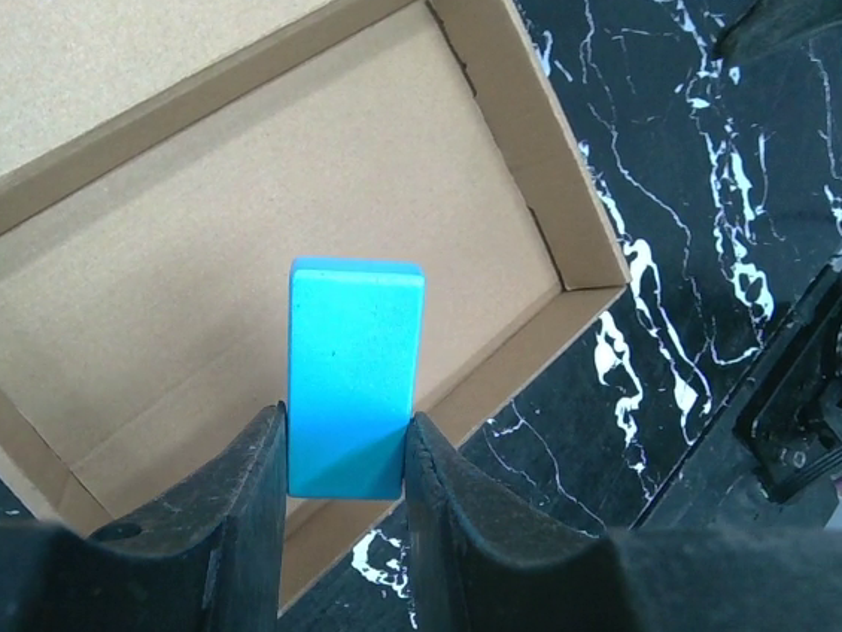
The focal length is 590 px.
Looking at this picture, how long is the small blue block?
5.7 centimeters

How wide do my fingers need to spread to hold the small blue block?
2.8 centimeters

When you look at this photo, can you tell me which of the two, the box or the small blue block, is positioned farther away from the camera that took it?
the box

